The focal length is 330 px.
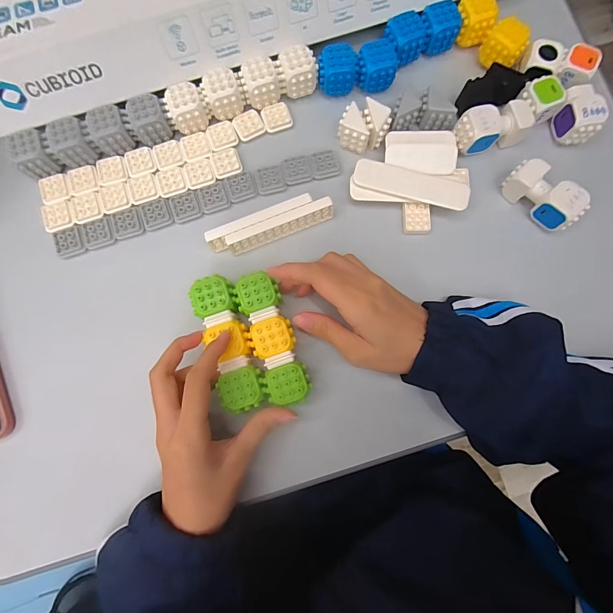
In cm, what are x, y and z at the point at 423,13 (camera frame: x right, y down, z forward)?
(11.5, -28.7, 33.2)

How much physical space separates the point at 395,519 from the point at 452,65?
43.5 centimetres

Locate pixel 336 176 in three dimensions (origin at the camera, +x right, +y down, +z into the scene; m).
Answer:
(0.029, -0.127, 0.329)

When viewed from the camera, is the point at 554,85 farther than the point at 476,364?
Yes

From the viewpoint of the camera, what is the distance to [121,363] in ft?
1.260

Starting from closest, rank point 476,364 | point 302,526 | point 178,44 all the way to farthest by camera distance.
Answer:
point 476,364 → point 302,526 → point 178,44

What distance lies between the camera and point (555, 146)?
0.333 metres

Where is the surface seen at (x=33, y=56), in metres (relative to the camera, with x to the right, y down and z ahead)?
(-0.230, -0.210, 0.284)

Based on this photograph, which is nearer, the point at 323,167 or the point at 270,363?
the point at 270,363

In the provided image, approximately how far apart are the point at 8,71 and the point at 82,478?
0.376 metres

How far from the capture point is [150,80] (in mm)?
315

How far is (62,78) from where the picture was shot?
0.970 feet

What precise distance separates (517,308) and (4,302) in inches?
18.06

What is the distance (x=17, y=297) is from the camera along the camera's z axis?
1.037 feet

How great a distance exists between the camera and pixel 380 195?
1.031ft

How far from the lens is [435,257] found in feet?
1.063

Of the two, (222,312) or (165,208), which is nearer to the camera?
(222,312)

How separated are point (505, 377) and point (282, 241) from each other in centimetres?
21.8

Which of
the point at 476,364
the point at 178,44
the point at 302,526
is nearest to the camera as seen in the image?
the point at 476,364

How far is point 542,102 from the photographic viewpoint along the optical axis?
1.034 feet

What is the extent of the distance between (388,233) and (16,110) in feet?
1.160

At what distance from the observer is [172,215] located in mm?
321

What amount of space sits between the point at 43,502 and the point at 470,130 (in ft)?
1.710
